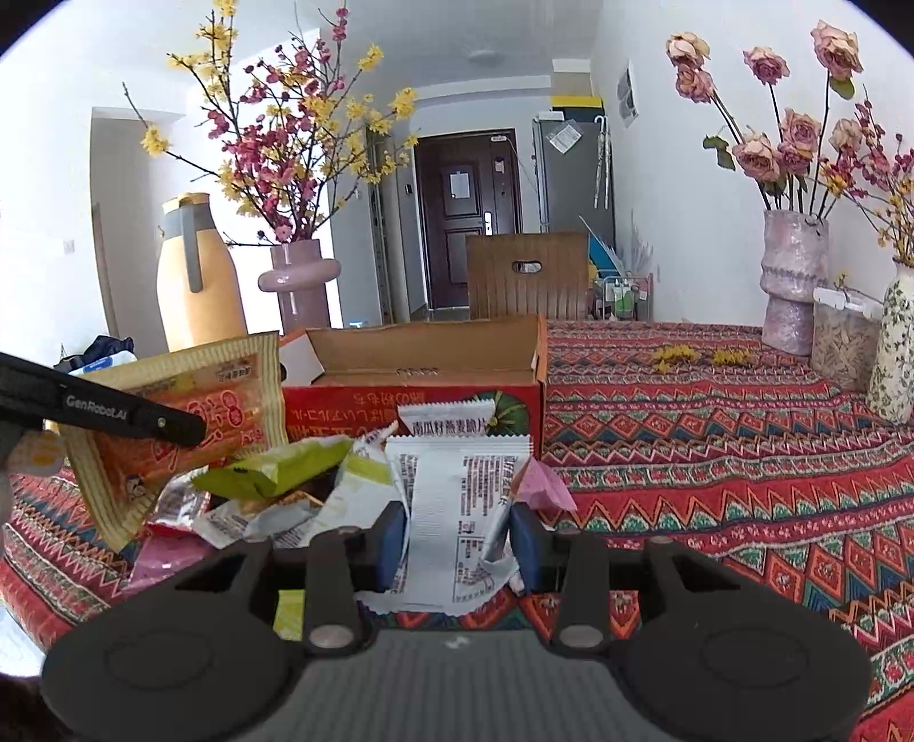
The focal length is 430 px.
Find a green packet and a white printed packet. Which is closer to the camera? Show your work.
Green packet: pixel (268, 475), depth ≈ 21.6 cm
White printed packet: pixel (468, 418), depth ≈ 27.5 cm
Depths: 21.6 < 27.5
Answer: green packet
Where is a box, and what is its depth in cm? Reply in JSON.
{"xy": [515, 274], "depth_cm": 127.8}
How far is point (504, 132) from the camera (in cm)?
403.0
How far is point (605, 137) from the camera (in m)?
2.50
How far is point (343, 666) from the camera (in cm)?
4.9
